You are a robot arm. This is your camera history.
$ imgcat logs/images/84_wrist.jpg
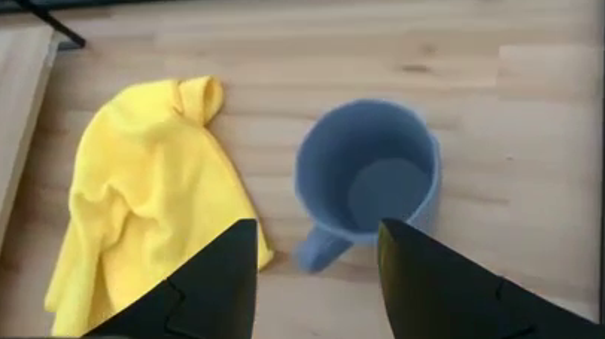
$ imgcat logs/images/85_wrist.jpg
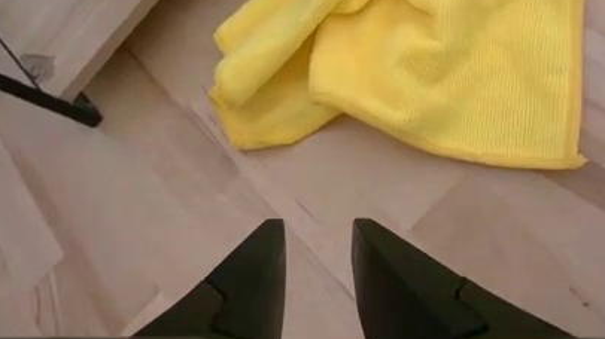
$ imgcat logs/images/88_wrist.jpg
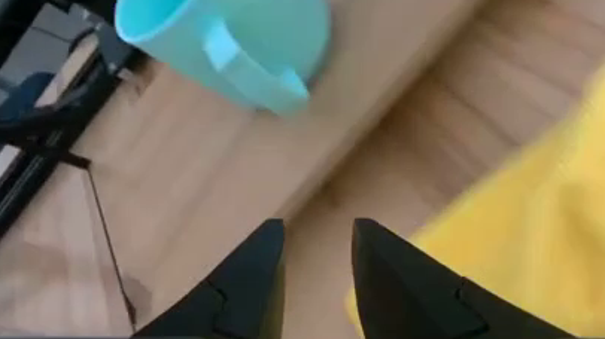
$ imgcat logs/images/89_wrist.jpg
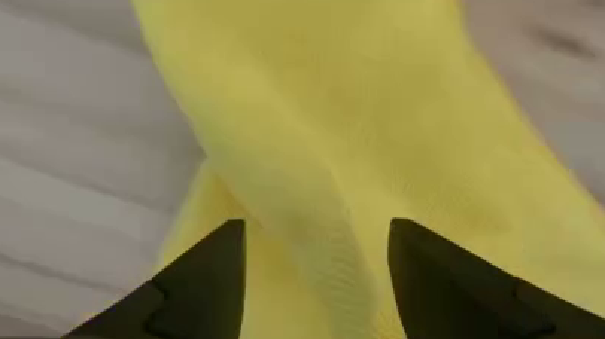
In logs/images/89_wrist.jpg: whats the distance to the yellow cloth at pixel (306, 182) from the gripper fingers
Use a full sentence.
Distance from the claw tips to the yellow cloth at pixel (306, 182) is estimated at 2.3 in.
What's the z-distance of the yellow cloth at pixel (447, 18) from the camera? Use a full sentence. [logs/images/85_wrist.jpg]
In camera coordinates, the yellow cloth at pixel (447, 18) has a depth of 10.2 in.
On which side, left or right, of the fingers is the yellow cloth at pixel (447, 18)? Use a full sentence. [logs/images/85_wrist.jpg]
To grasp the yellow cloth at pixel (447, 18), the jaws have to slide right.
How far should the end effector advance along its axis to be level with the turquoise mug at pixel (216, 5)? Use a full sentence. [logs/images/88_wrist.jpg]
The approach-axis offset between the TCP and the turquoise mug at pixel (216, 5) is 4.8 in.
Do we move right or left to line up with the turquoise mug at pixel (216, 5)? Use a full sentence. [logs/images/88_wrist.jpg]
To center on the turquoise mug at pixel (216, 5), the arm must translate left.
